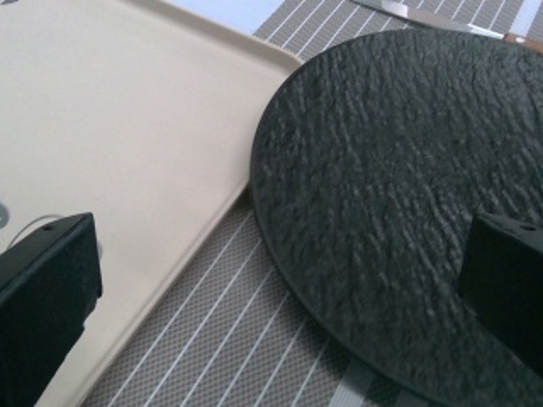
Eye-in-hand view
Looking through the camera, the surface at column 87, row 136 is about 215 millimeters away.
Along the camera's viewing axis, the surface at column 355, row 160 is 197 millimeters out.
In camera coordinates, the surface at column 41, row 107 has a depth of 224 millimeters.
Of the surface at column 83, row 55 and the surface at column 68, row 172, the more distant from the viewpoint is the surface at column 83, row 55.
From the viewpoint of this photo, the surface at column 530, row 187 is 196 millimeters away.
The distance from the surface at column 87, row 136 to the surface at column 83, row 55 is 74 millimeters.
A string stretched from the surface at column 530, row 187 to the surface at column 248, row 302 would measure 154 millimeters.
